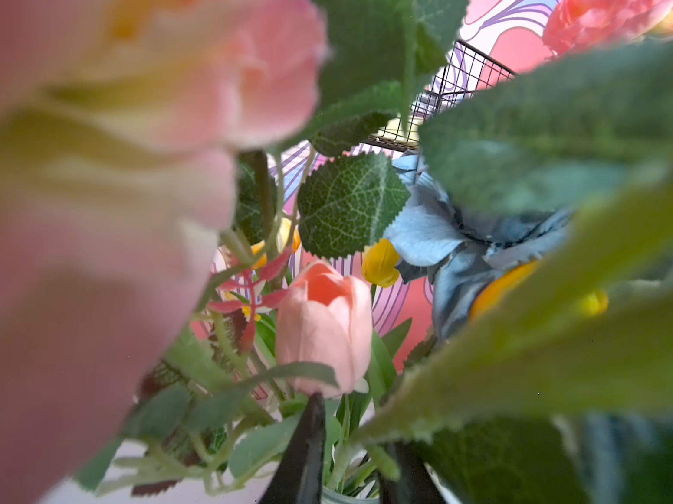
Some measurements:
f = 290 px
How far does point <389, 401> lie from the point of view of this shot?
I'd say 7.5 centimetres.
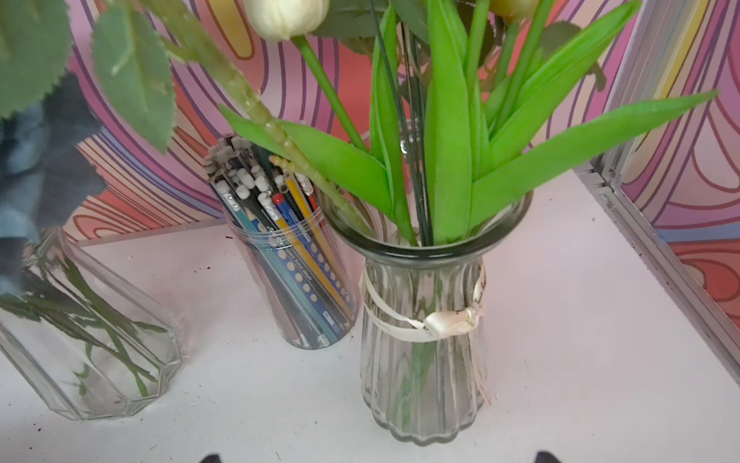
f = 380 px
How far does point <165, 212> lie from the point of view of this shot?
I'd say 54.7 centimetres.
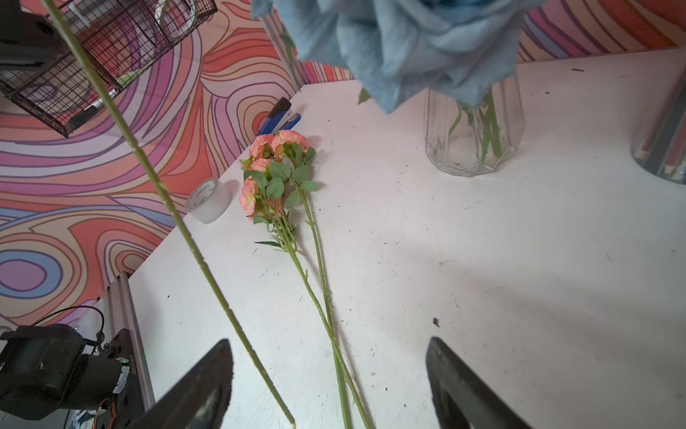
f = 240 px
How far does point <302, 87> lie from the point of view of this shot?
I'd say 78.4 centimetres.
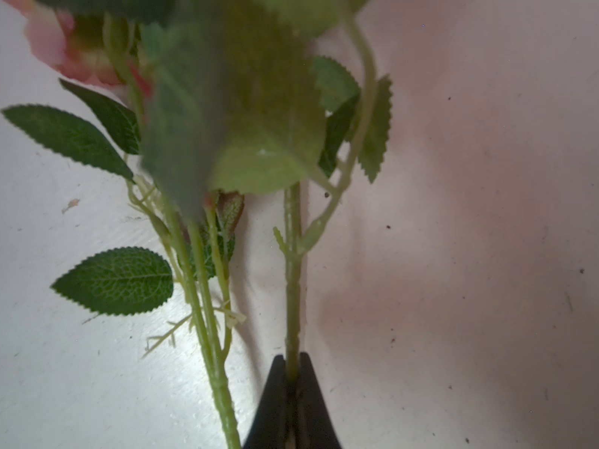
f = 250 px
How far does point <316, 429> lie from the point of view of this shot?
I'd say 6.1 centimetres.
